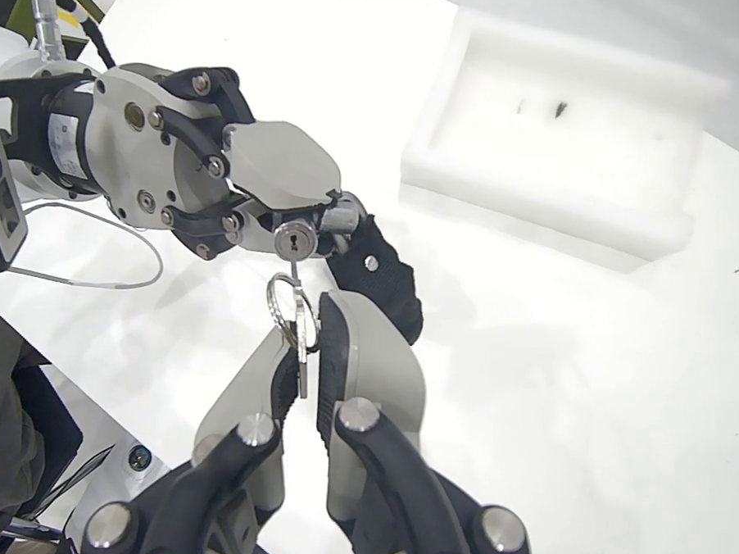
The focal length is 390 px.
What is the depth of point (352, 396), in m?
0.099
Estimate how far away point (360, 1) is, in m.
0.429
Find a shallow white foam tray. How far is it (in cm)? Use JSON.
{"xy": [548, 149], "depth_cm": 36.7}
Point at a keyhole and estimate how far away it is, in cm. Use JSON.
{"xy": [292, 240], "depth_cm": 18.1}
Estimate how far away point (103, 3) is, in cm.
119.6
